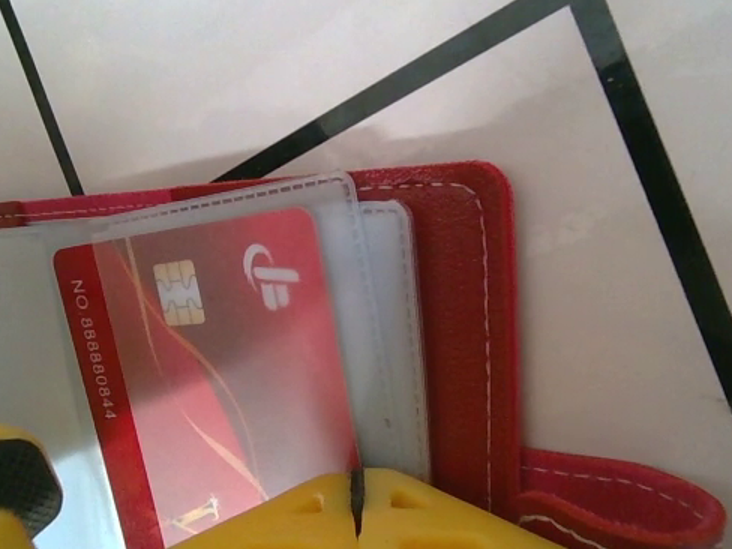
Which is the more distant of pixel (74, 464) and pixel (567, 30)? Use a full sentence.
Between pixel (74, 464) and pixel (567, 30), the greater distance from the camera belongs to pixel (74, 464).

How far away from the viewer does pixel (147, 131) sit? Give it in mm. Use a full sentence.
From the lens, pixel (147, 131) is about 110 millimeters away.

Which object lies further away from the lens, pixel (699, 197) or pixel (326, 101)? Use a full sentence.
Ranking pixel (699, 197) and pixel (326, 101) by depth, the farther comes out as pixel (326, 101).

Estimate the distance between the camera and pixel (347, 464). Give it in mm. Use a full sentence.
The range from the camera to pixel (347, 464) is 92 millimeters.

What's the depth of pixel (182, 458) in this frame? Give it in mm. Use a full sentence.
Along the camera's viewing axis, pixel (182, 458) is 105 millimeters out.

how far is pixel (182, 458) from pixel (347, 464) in real life
Give it in mm. Use a full sentence.
The straight-line distance between pixel (347, 464) and pixel (182, 458) is 33 millimeters.

